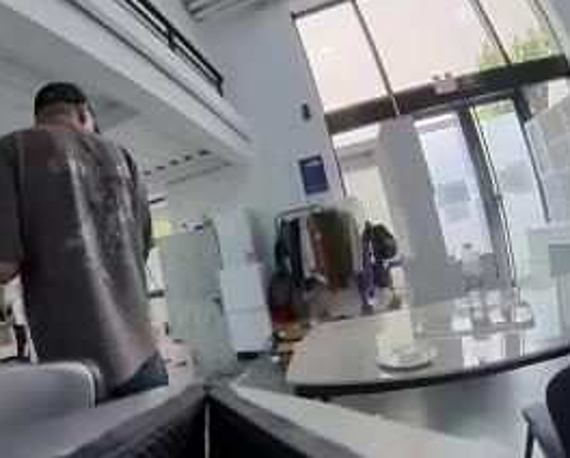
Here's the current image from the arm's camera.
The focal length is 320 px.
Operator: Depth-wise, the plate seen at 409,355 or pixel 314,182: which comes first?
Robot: the plate seen at 409,355
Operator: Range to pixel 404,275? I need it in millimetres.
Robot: 3217 millimetres
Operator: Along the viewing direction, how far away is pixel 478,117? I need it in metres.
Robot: 3.944 metres
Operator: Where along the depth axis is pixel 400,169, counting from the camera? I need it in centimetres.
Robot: 255.0 centimetres
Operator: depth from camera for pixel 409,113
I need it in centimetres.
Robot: 412.7 centimetres
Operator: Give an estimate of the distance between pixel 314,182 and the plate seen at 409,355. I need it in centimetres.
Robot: 334.4 centimetres
